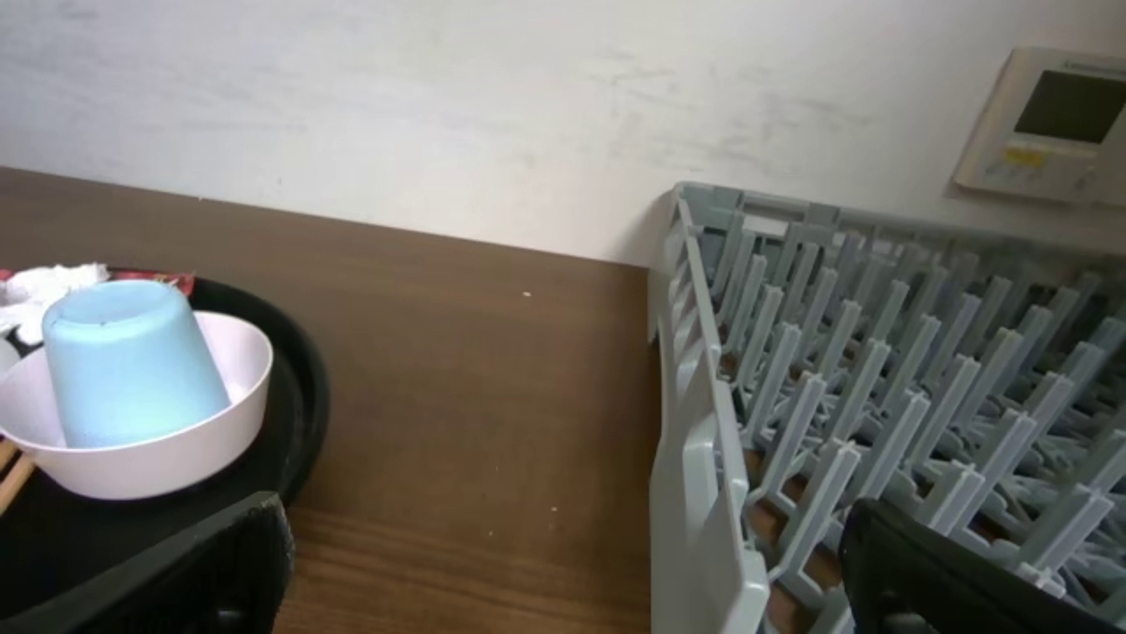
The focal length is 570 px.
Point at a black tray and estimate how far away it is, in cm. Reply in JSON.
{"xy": [73, 536], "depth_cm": 26.5}
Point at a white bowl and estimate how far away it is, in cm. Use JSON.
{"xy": [143, 469], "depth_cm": 27.1}
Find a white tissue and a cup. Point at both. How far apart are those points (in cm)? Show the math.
White tissue: pixel (37, 287), depth ≈ 37.8 cm
Cup: pixel (134, 372), depth ≈ 26.5 cm
Difference in the image plane ≈ 15.7 cm
Depth difference = 37.8 - 26.5 = 11.3 cm
Straight-line distance = √(difference in the image plane² + depth difference²) = √(15.7² + 11.3²) = 19.3 cm
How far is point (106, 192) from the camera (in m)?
0.609
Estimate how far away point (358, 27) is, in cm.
53.6
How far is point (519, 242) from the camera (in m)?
0.621
